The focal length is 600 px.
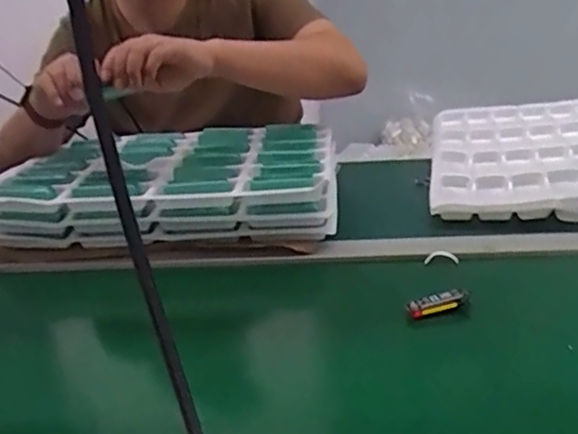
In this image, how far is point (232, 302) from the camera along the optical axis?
812 mm

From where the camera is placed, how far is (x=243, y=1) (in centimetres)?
100.0

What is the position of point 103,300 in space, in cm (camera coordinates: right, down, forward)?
(-22.7, 10.3, 75.0)

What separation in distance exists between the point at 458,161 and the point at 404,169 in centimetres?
14.0

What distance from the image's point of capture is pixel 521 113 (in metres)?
1.08

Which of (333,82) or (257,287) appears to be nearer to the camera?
(257,287)

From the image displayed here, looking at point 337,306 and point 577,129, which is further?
point 577,129

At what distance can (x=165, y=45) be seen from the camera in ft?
2.52

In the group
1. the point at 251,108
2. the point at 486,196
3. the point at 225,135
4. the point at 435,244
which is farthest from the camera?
the point at 251,108

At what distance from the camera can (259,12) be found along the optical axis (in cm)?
101.1

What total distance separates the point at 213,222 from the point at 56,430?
297 millimetres

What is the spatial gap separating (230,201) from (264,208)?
0.04 meters

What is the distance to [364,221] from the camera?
1.13 meters

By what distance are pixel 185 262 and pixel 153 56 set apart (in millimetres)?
255

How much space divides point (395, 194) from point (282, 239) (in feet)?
1.30

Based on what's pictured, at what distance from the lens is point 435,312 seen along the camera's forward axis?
612mm

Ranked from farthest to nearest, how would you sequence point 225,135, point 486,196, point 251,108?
point 251,108 > point 225,135 > point 486,196

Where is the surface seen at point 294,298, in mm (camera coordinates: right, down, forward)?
(7, 113, 827)

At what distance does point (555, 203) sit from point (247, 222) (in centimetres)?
39.4

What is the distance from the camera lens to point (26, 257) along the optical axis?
2.510 feet

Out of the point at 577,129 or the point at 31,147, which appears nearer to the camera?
the point at 31,147

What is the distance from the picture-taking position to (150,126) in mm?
1059

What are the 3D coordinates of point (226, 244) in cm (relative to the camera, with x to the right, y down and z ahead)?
(-7.9, 3.4, 76.7)
